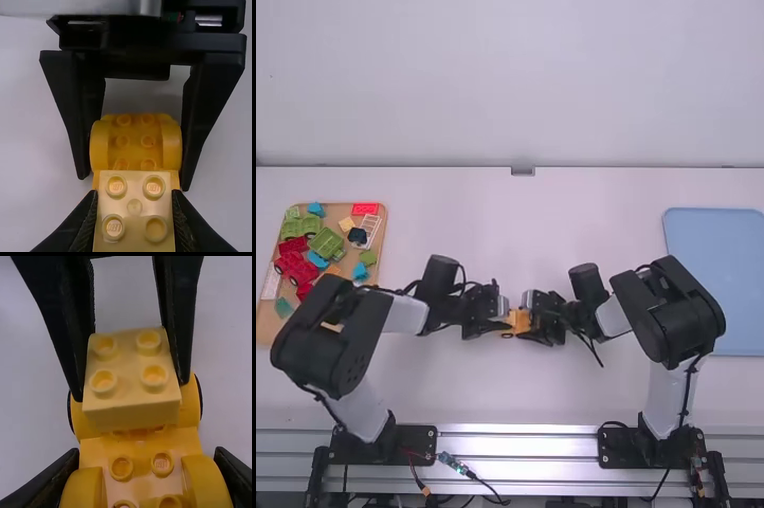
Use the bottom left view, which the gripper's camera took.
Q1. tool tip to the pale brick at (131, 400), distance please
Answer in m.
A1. 0.039 m

